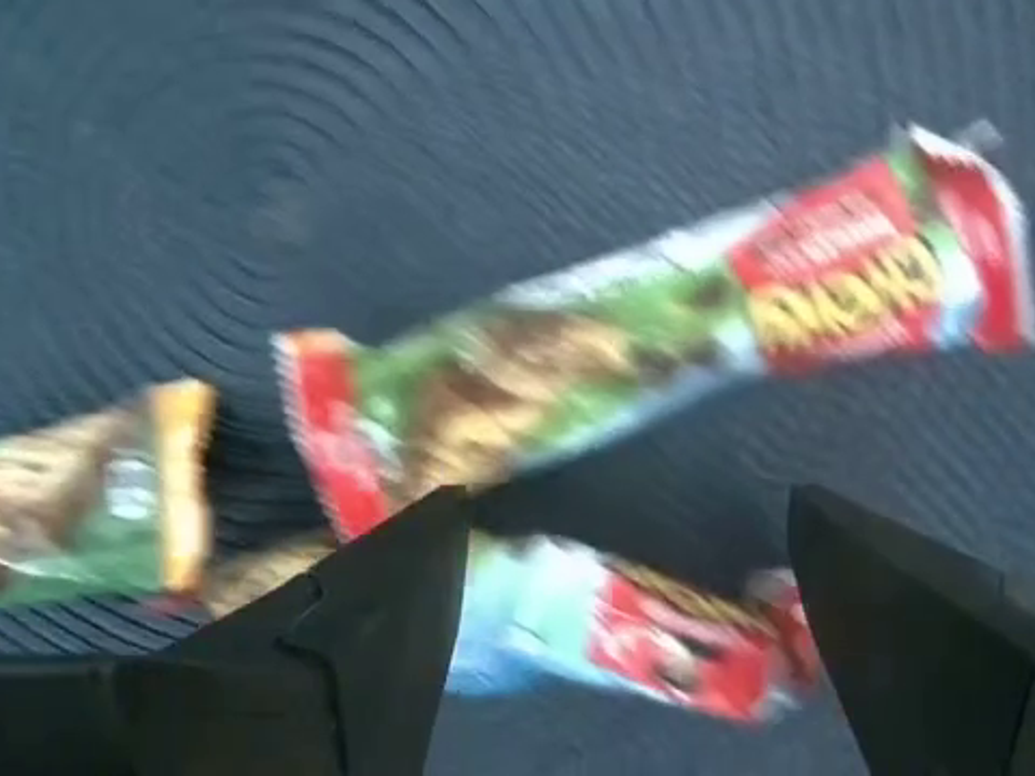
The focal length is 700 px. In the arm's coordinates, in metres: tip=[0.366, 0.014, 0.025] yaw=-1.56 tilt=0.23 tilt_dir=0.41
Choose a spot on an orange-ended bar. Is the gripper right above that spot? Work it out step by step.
Orange-ended bar: pixel (20, 507)
Going straight down, the gripper lands at: (629, 458)
Gap right in the picture ~ -0.117 m
Gap up in the picture ~ -0.008 m
Picture right, in the arm's axes = (cos(yaw), sin(yaw)) = (cos(-1.56), sin(-1.56)) = (0.011, -1.000)
Picture up, in the arm's axes = (-sin(yaw), cos(yaw)) = (1.000, 0.011)
Move = gap right * picture right + gap up * picture up = -0.117 * (0.011, -1.000) + (-0.008) * (1.000, 0.011) = (-0.009, 0.117) m
New position = tip + move = (0.366, 0.014) + (-0.009, 0.117) = (0.357, 0.131) m
Length of the move = sqrt((-0.009)**2 + 0.117**2) = 0.117 m
Lined up (within 0.02 m)? 0.117 >= 0.02, so no
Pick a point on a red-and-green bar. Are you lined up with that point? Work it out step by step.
Red-and-green bar: pixel (669, 324)
Going straight down, the gripper lands at: (629, 458)
Gap right in the picture ~ 0.006 m
Gap up in the picture ~ 0.029 m
Picture right, in the arm's axes = (cos(yaw), sin(yaw)) = (cos(-1.56), sin(-1.56)) = (0.011, -1.000)
Picture up, in the arm's axes = (-sin(yaw), cos(yaw)) = (1.000, 0.011)
Move = gap right * picture right + gap up * picture up = 0.006 * (0.011, -1.000) + 0.029 * (1.000, 0.011) = (0.029, -0.006) m
New position = tip + move = (0.366, 0.014) + (0.029, -0.006) = (0.395, 0.008) m
Length of the move = sqrt(0.029**2 + (-0.006)**2) = 0.030 m
Lined up (within 0.02 m)? 0.030 >= 0.02, so no
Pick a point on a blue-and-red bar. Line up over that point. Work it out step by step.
Blue-and-red bar: pixel (624, 626)
Going straight down, the gripper lands at: (629, 458)
Gap right in the picture ~ 0.000 m
Gap up in the picture ~ -0.023 m
Picture right, in the arm's axes = (cos(yaw), sin(yaw)) = (cos(-1.56), sin(-1.56)) = (0.011, -1.000)
Picture up, in the arm's axes = (-sin(yaw), cos(yaw)) = (1.000, 0.011)
Move = gap right * picture right + gap up * picture up = 0.000 * (0.011, -1.000) + (-0.023) * (1.000, 0.011) = (-0.023, 0.000) m
New position = tip + move = (0.366, 0.014) + (-0.023, 0.000) = (0.343, 0.014) m
Length of the move = sqrt((-0.023)**2 + 0.000**2) = 0.023 m
Lined up already (within 0.02 m)? 0.023 >= 0.02, so no
